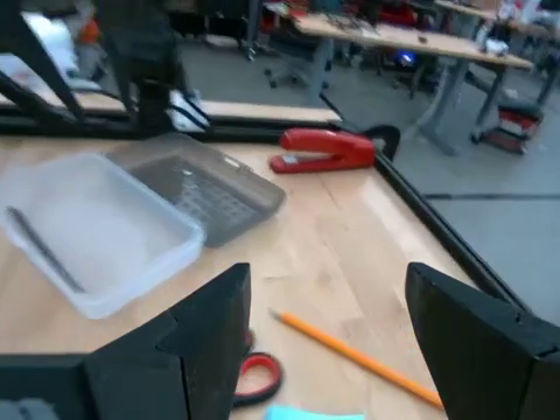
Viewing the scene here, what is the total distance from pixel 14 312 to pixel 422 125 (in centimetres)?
337.6

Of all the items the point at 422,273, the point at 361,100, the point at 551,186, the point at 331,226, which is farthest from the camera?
the point at 361,100

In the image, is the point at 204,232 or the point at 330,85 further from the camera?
the point at 330,85

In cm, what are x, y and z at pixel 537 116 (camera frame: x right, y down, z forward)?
(221.3, -80.8, 315.6)

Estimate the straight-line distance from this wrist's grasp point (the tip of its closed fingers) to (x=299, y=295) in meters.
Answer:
0.283

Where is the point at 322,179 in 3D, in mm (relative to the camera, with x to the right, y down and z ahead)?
(67, -48, 588)

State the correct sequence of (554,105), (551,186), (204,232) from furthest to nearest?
(554,105)
(551,186)
(204,232)

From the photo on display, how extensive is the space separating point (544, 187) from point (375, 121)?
1402 millimetres

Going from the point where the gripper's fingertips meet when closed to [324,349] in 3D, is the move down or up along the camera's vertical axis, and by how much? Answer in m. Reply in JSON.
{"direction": "down", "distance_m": 0.106}

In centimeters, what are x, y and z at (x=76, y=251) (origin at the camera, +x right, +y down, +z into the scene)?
(-20.3, 4.1, 38.0)

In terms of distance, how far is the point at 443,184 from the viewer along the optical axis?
2.535 m

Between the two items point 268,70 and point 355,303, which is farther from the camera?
point 268,70

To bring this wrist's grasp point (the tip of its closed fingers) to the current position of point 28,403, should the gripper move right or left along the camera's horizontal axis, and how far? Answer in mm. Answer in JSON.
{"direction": "left", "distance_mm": 38}

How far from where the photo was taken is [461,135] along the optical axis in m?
3.387

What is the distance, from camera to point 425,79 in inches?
167.28

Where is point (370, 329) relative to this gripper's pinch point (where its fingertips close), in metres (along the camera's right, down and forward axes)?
(0.074, 0.097, 0.254)

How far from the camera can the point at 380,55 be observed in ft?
15.055

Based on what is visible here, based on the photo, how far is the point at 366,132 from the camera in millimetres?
687

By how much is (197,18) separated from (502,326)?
4706 millimetres

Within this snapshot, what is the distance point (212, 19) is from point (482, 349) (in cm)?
469.5

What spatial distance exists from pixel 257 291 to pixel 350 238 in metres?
0.155

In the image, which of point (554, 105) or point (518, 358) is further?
point (554, 105)

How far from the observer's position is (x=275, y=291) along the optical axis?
38.4cm

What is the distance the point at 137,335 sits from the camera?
0.213 ft

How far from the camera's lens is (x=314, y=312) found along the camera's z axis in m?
0.369

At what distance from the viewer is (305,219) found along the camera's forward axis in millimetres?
493

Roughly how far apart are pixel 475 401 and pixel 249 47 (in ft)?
14.841
